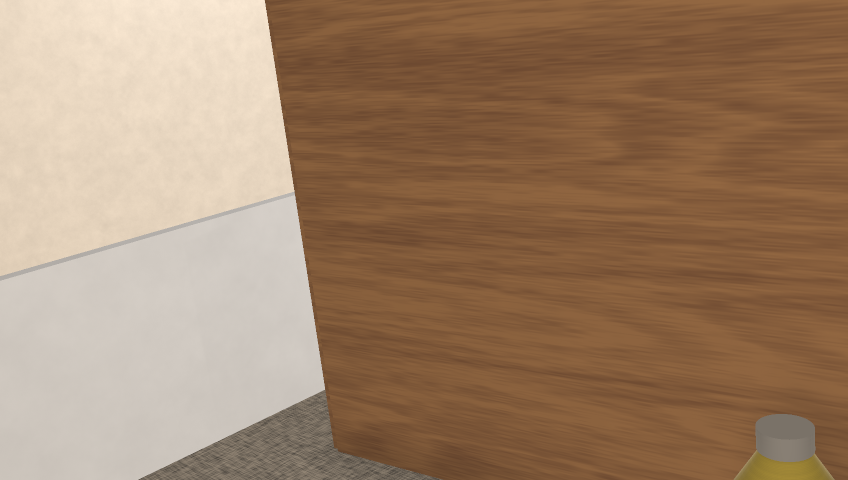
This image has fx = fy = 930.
Point (658, 415) and point (122, 461): which of them is farther from the lens?
=> point (122, 461)
Kindly provide the distance between point (46, 224) and point (122, 461). Use cm. Digits only.
=> 239.6
Which one's further back, point (544, 465) or point (46, 224)?
=> point (46, 224)
What is the distance between the camera and point (756, 145)? Use cm. Digits only.
=> 51.7
From this vantage point, how far off is point (410, 365)? Use cm. Digits only.
=> 72.4
